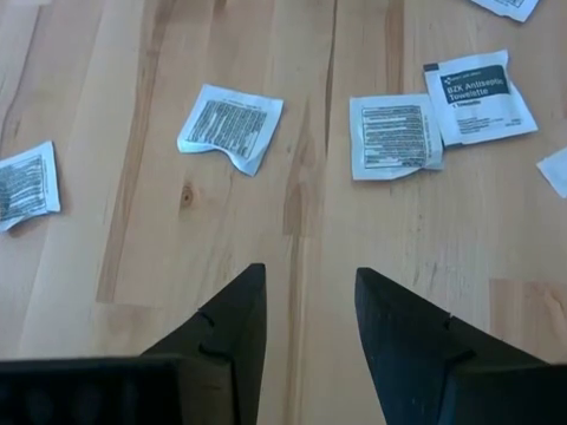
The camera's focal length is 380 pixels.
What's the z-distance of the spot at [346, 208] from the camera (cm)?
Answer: 21.8 cm, roughly.
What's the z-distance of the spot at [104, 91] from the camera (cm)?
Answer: 26.5 cm, roughly.
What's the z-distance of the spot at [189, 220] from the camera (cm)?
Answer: 23.0 cm, roughly.
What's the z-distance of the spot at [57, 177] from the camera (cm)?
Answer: 25.1 cm, roughly.
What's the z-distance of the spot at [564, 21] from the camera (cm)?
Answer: 22.9 cm, roughly.
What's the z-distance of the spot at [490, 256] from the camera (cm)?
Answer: 19.9 cm, roughly.
